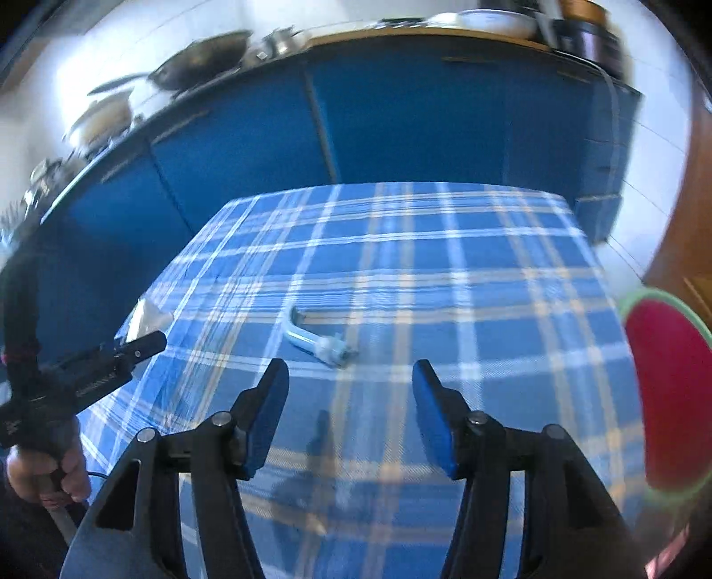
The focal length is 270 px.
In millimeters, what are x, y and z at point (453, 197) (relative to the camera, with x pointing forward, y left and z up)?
(313, -127, 122)

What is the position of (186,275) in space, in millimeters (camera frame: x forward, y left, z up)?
(326, 229, 26)

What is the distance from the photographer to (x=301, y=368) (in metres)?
0.196

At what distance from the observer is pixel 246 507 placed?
0.127 meters

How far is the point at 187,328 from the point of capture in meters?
0.254

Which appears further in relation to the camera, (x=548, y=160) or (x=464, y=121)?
(x=548, y=160)

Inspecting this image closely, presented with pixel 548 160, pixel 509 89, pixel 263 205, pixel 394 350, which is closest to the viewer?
pixel 394 350

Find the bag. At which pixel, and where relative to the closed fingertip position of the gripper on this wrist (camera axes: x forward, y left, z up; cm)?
(149,318), offset (6.4, 18.2, 1.5)

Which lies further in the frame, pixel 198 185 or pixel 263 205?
pixel 198 185

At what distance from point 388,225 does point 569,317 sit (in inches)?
8.26

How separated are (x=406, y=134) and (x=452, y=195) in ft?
1.024

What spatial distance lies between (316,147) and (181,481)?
0.601m

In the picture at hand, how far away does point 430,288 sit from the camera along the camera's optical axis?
0.223m

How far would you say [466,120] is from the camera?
0.512 meters

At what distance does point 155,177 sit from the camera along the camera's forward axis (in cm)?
47.0

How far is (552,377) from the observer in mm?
144

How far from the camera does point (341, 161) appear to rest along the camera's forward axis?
1.824ft

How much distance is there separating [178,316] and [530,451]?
1.096 feet
